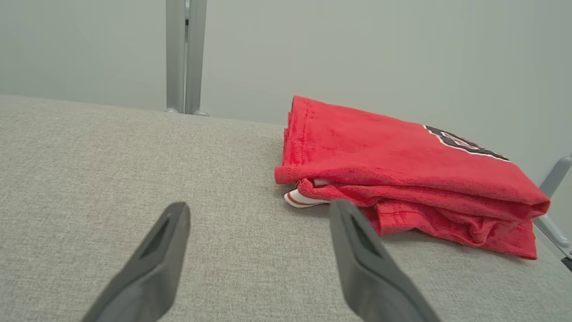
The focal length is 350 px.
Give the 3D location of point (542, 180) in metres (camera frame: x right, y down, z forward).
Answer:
(0.679, 0.054, 0.998)

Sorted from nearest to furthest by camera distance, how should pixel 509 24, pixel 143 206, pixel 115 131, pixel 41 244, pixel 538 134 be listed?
pixel 41 244 → pixel 143 206 → pixel 115 131 → pixel 509 24 → pixel 538 134

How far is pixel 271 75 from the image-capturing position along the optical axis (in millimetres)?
767

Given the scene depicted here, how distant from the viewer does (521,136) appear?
3.019 feet

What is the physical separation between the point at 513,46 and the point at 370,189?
70.2 cm

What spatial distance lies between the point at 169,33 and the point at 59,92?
0.278 m

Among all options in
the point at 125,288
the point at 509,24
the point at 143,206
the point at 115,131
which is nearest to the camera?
the point at 125,288

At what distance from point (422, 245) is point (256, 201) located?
144 millimetres

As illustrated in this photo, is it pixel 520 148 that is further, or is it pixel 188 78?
pixel 520 148

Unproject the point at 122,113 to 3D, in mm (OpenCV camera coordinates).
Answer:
(-202, -59, 422)

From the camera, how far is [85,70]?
70.0 cm

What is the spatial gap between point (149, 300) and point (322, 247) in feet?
0.696

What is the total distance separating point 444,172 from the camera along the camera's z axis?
0.296 m

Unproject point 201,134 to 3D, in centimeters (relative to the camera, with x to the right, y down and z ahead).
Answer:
(-9.8, -3.0, 40.1)

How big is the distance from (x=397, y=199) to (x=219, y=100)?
1.847ft

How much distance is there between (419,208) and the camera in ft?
0.974

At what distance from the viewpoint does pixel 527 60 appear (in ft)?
2.686

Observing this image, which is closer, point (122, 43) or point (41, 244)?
point (41, 244)

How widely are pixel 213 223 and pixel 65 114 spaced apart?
0.253m

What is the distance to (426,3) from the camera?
2.406ft

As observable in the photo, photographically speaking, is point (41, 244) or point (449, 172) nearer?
point (41, 244)

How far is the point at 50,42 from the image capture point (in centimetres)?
66.3

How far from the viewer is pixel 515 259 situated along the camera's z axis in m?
0.322
